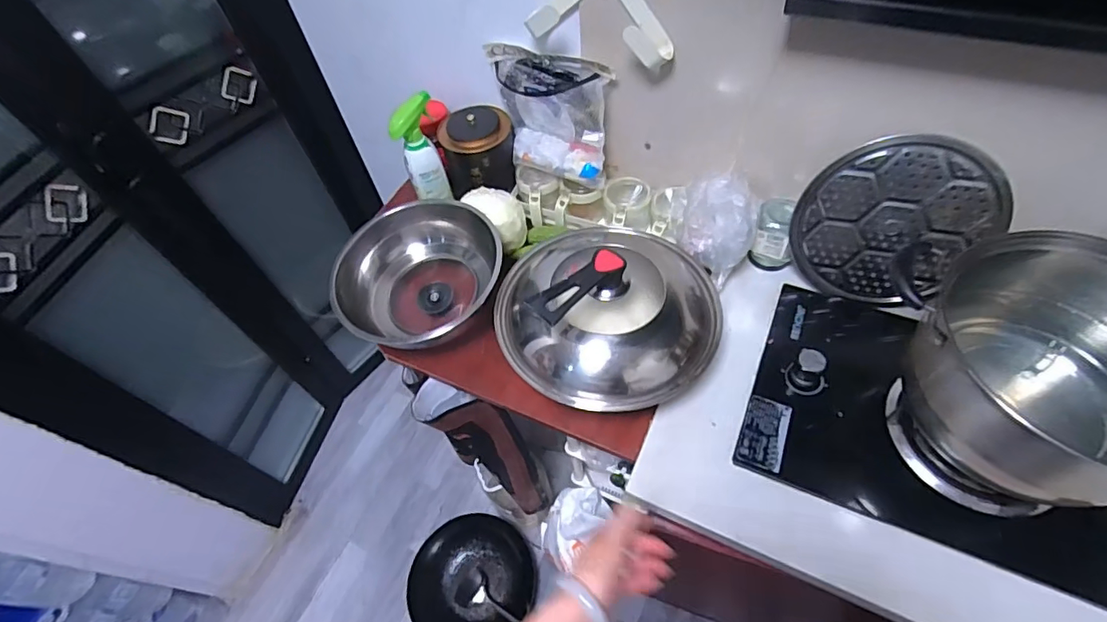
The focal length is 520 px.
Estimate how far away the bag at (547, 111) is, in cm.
89.9
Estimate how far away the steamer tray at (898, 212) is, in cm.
76.0
